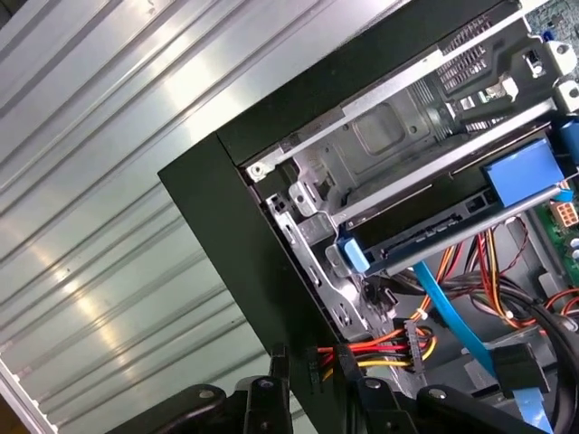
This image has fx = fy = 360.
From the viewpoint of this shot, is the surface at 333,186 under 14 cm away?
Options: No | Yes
No
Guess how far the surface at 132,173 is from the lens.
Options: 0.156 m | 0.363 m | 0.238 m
0.363 m
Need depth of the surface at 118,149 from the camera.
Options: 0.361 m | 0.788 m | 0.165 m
0.361 m
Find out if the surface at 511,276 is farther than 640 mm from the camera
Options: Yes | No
No
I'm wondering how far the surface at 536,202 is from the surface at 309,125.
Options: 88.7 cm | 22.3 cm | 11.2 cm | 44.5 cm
11.2 cm
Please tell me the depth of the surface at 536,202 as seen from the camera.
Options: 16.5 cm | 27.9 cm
16.5 cm
